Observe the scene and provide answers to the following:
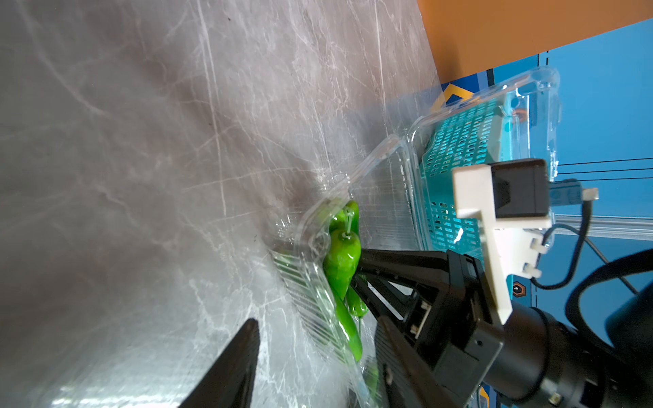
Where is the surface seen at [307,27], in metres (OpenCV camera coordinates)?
(-0.010, -0.128, 0.181)

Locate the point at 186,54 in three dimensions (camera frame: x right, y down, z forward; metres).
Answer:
(-0.068, -0.070, 0.117)

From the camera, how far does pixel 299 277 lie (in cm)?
16.1

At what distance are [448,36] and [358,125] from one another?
338mm

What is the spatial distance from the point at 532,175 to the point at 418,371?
0.443 feet

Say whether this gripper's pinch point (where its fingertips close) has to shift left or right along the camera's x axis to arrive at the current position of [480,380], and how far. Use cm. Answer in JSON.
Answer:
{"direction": "right", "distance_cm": 9.2}

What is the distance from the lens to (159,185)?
0.108 metres

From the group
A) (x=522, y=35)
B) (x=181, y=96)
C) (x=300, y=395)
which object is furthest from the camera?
(x=522, y=35)

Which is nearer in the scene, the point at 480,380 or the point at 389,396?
the point at 389,396

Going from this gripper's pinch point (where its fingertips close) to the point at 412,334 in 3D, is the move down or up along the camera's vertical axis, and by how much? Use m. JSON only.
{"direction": "down", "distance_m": 0.039}

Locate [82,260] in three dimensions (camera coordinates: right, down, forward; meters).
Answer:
(-0.093, 0.022, 0.090)

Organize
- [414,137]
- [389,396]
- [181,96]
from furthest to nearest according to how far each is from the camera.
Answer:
[414,137]
[181,96]
[389,396]

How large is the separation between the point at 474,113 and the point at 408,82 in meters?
0.116

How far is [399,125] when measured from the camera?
0.308 meters

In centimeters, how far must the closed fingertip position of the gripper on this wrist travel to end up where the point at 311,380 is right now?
12.3

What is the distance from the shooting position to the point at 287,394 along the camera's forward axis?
0.166 meters

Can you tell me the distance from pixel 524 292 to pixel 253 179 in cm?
92.4

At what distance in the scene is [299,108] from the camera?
0.174 metres

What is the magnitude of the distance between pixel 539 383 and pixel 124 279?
0.234m

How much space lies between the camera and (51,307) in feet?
0.274

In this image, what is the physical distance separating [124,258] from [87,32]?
8.7 cm

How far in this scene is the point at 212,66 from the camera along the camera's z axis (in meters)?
0.126

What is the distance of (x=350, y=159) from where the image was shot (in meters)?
0.224

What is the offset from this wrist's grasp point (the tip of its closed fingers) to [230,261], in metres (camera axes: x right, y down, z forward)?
(-0.052, -0.017, 0.039)

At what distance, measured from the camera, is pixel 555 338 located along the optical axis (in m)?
0.146

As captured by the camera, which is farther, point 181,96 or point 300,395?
point 300,395

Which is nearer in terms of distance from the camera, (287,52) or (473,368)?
(473,368)
